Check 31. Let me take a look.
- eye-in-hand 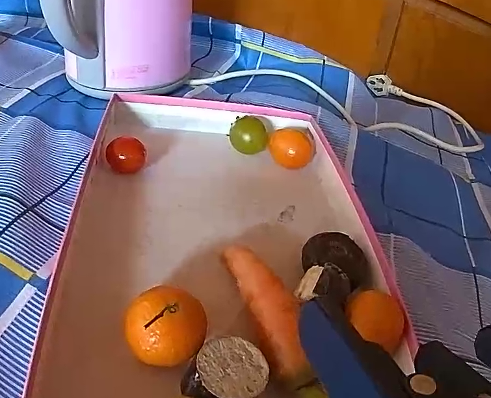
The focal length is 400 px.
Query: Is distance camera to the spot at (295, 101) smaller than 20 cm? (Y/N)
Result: N.
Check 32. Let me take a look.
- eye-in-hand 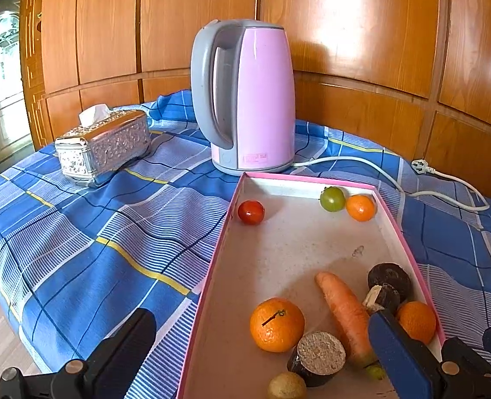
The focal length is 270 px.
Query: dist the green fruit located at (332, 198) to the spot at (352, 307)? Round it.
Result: Approx. 17 cm.
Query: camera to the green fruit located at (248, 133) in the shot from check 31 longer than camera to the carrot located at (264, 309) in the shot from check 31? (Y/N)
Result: Y.
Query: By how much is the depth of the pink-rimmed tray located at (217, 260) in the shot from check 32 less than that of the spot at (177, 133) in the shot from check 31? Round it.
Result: 13 cm.
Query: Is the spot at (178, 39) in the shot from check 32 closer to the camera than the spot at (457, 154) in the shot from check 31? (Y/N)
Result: N.
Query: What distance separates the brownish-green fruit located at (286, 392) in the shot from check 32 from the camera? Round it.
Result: Approx. 13 cm.
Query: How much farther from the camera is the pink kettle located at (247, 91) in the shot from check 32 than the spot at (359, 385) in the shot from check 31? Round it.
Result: 27 cm.
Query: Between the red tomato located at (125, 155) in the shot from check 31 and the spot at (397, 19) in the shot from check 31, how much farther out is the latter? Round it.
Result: Approx. 22 cm.
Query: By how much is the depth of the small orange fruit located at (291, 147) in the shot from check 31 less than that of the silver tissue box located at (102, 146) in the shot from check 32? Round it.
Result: 8 cm.
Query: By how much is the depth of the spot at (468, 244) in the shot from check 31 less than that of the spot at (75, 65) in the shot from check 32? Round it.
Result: 45 cm.
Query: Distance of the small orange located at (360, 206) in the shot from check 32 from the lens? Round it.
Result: Approx. 31 cm.
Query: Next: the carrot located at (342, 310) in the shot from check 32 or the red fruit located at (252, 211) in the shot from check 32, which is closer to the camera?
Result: The carrot.
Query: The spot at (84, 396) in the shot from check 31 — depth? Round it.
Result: Approx. 16 cm.
